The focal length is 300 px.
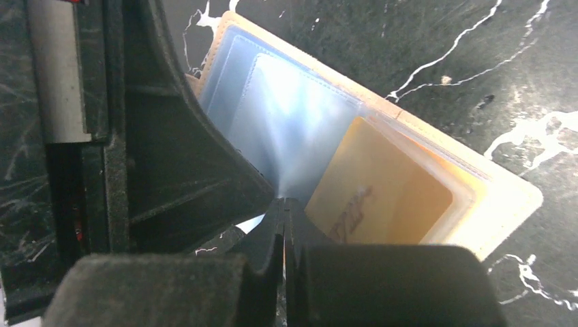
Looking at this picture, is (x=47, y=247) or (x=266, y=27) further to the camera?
(x=266, y=27)

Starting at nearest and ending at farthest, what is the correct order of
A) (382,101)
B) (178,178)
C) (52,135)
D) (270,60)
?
(52,135) < (178,178) < (382,101) < (270,60)

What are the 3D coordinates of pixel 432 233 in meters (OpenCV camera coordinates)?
(0.062, 0.029, 0.128)

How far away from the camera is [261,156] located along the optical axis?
0.163 metres

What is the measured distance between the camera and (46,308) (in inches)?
2.61

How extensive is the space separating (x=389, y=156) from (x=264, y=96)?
0.232 ft

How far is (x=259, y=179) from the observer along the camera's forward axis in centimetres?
14.0

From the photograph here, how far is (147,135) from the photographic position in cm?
9.1

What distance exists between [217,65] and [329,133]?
0.073 meters

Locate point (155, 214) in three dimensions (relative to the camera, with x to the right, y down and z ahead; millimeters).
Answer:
(-45, 16, 98)

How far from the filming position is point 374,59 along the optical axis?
12.5 centimetres

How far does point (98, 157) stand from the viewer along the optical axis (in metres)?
0.074

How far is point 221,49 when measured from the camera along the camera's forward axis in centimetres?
15.7

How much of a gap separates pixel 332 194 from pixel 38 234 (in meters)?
0.114

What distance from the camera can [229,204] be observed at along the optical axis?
13.0 centimetres

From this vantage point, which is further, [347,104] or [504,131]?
[347,104]

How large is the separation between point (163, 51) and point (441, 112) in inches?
4.02

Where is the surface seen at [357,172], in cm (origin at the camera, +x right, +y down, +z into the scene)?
(3.2, 0.3, 14.0)

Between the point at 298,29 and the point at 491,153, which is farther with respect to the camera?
the point at 298,29

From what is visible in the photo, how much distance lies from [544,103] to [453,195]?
0.044m

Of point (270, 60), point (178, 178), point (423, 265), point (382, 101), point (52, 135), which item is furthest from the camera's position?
point (270, 60)

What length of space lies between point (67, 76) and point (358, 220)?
0.406ft

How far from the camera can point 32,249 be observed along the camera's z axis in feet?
0.210
